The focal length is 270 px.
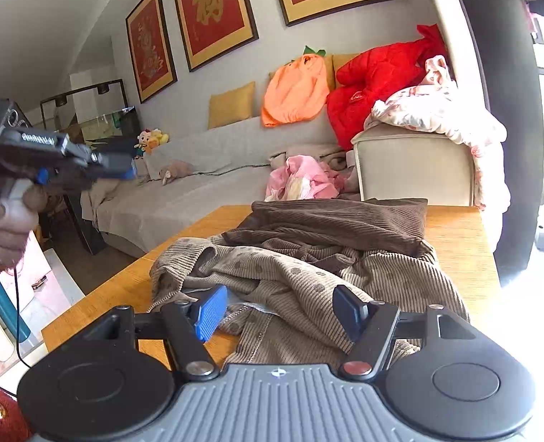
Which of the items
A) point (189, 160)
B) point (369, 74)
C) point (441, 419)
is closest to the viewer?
point (441, 419)

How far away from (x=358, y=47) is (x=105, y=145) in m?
2.44

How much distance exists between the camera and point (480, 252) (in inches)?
10.57

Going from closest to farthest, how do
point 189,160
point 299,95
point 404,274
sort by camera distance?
point 404,274
point 299,95
point 189,160

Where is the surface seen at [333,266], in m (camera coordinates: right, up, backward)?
(0.068, -0.050, -0.289)

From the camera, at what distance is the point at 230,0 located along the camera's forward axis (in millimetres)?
1330

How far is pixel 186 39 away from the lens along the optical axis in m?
1.69

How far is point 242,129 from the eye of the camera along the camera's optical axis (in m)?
1.47

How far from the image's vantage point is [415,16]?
846 millimetres

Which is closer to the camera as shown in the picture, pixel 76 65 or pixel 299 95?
pixel 299 95

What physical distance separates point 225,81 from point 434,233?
175.9cm

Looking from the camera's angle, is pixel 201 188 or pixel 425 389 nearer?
pixel 425 389

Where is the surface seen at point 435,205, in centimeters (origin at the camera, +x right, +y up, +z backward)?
(31.9, 3.2, -45.2)

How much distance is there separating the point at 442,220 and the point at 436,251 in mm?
94

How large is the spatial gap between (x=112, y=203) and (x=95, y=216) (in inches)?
13.60

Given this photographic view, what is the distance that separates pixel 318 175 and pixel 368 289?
1.508 feet

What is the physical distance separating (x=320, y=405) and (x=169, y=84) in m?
2.50

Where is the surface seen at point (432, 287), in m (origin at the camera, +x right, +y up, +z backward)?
(0.149, -0.061, -0.212)

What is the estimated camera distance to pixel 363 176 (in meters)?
0.53

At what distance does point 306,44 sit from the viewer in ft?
4.09

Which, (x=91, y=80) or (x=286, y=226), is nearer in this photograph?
(x=286, y=226)

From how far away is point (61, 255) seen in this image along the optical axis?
2.28 meters

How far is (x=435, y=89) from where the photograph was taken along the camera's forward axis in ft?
1.86
